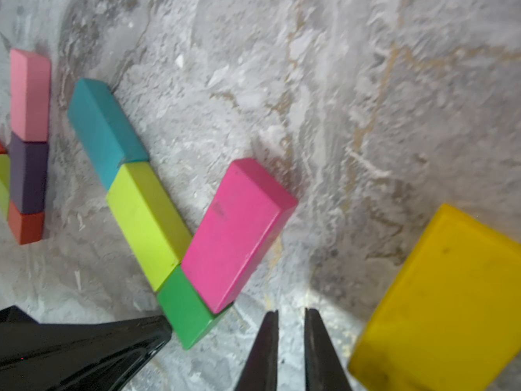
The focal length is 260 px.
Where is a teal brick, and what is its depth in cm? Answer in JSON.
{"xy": [104, 128], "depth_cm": 14.7}
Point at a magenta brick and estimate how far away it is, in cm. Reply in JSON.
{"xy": [237, 229], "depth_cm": 10.6}
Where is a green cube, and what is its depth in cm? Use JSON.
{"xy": [187, 310], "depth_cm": 12.7}
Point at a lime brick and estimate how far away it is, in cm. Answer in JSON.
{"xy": [150, 225], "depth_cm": 13.5}
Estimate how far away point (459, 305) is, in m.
0.07
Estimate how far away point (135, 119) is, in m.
0.16
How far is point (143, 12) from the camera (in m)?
0.14
